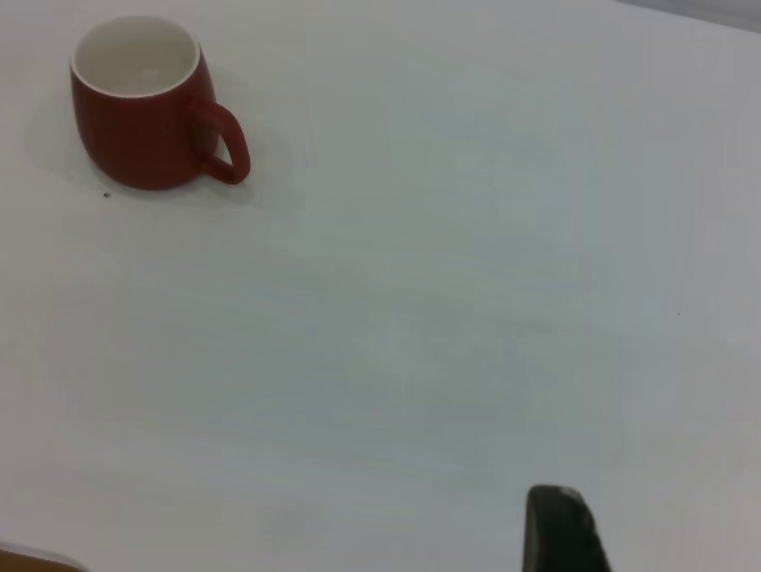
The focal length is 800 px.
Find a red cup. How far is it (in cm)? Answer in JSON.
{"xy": [146, 112], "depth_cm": 51.6}
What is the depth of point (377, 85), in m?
0.658
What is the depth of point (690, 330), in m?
0.563
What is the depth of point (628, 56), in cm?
70.1
